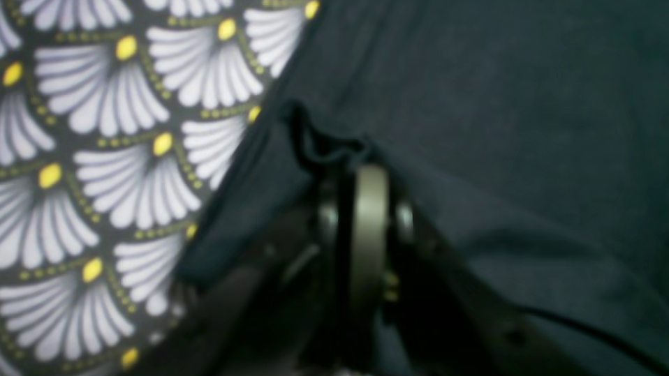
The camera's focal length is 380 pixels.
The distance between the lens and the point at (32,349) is 10.2 cm.
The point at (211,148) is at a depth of 11.8 cm.
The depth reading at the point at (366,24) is 13.4 cm.
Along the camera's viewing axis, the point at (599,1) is 16.2 cm out.
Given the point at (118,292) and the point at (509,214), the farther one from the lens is the point at (509,214).
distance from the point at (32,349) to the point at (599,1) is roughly 23.8 cm
